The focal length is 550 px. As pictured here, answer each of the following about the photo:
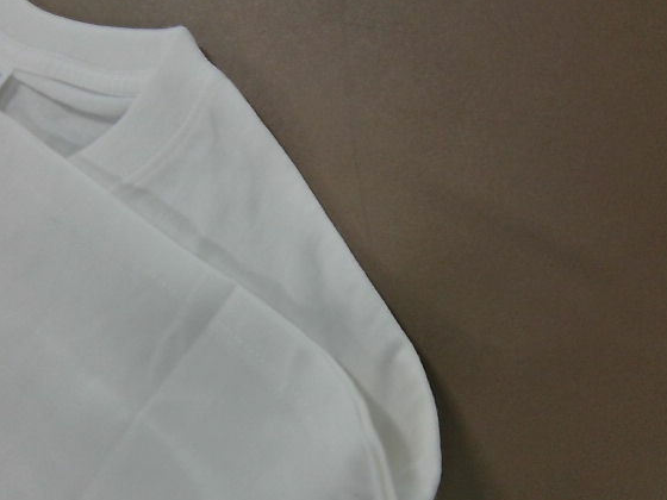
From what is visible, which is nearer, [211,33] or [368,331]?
[368,331]

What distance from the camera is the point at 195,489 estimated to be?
0.201 metres

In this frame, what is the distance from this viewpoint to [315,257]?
19.8 cm

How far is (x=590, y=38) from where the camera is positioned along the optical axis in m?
0.179

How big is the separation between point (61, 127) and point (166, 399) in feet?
0.391

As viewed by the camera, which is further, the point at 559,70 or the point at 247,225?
the point at 247,225

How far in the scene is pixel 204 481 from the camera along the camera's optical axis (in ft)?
0.657

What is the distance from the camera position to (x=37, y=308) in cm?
22.8

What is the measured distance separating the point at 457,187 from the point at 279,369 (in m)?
0.089

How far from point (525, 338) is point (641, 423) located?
0.042 m

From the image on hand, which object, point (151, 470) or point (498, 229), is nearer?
point (498, 229)

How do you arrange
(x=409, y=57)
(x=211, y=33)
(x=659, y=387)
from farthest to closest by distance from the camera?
(x=211, y=33)
(x=409, y=57)
(x=659, y=387)

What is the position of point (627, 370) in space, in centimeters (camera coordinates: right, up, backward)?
(9.2, -3.8, -17.0)

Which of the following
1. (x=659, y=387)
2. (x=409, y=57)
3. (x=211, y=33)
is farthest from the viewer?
(x=211, y=33)

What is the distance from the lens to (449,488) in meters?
0.182

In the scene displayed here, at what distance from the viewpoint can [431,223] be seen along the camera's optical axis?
189 mm

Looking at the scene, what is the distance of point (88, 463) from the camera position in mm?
216

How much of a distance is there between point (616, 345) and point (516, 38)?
4.17 inches

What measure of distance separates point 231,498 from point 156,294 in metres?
0.080

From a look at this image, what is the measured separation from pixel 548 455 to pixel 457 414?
0.031 meters

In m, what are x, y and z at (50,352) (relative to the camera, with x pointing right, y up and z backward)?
(-0.115, -0.042, -0.225)

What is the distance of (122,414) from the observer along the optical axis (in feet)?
0.698

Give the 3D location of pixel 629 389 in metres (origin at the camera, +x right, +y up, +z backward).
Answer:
(0.093, -0.044, -0.170)
